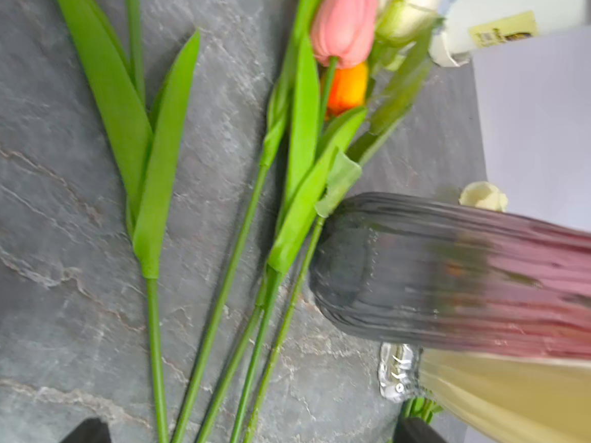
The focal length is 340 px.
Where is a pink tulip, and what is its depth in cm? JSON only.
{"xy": [342, 34], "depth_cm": 19.0}
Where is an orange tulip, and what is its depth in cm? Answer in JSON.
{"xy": [349, 87], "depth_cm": 21.6}
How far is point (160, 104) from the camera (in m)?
0.146
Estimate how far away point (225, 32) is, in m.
0.183
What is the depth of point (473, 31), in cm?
34.0
